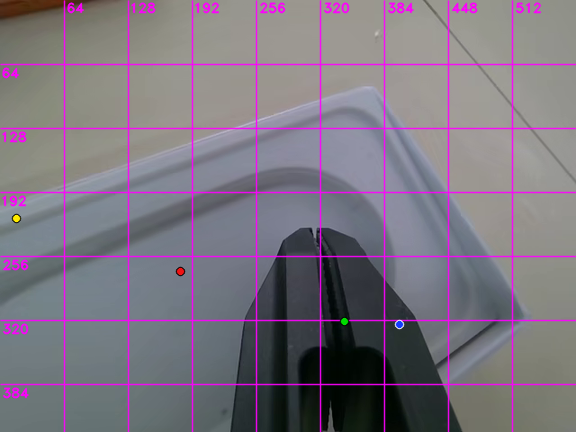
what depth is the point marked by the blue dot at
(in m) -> 0.06 m
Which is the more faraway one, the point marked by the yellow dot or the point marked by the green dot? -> the point marked by the yellow dot
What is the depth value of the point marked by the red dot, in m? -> 0.10 m
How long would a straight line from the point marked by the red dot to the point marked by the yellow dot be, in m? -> 0.05 m
